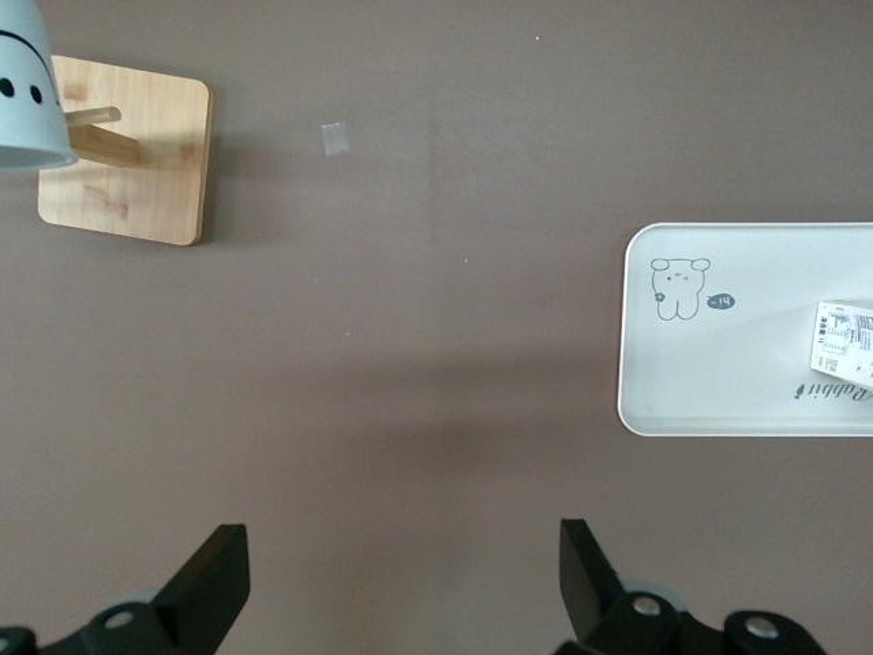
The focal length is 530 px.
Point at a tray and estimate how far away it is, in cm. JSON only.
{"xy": [723, 296], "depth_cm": 53.2}
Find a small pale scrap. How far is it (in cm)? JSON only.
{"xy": [334, 133], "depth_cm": 51.7}
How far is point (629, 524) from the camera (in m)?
0.574
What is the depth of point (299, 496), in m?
0.577
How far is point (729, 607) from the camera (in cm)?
58.7
